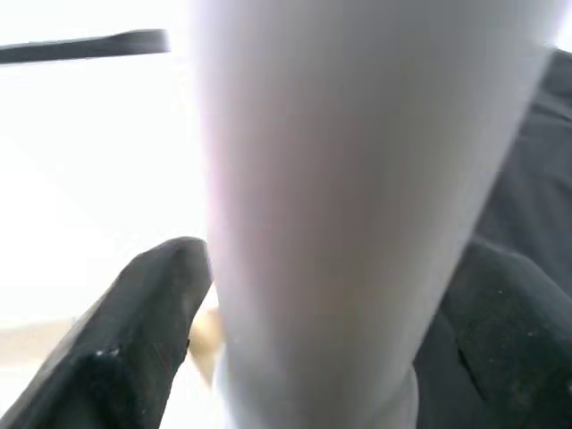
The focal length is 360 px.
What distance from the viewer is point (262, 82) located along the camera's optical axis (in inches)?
3.09

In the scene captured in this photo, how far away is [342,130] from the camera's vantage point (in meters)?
0.07

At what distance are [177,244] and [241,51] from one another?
0.164ft

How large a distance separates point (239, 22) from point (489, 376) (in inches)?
3.77

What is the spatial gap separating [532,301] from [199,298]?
6.2 centimetres

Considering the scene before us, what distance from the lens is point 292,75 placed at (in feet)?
0.25

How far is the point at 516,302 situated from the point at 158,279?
0.07 metres

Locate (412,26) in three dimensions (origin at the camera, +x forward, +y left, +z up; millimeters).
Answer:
(80, -28, 41)

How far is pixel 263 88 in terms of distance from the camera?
0.08 m

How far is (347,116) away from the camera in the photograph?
0.07 metres

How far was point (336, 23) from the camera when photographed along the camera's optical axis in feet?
0.25

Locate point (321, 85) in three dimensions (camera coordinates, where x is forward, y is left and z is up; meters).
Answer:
(0.073, -0.007, 0.025)

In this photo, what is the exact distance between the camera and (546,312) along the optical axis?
61mm

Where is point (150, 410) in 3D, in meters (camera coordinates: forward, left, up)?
(0.060, 0.023, -0.034)

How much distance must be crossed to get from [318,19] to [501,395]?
87 mm

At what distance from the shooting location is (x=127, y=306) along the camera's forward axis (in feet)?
0.20

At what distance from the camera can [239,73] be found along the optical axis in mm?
82
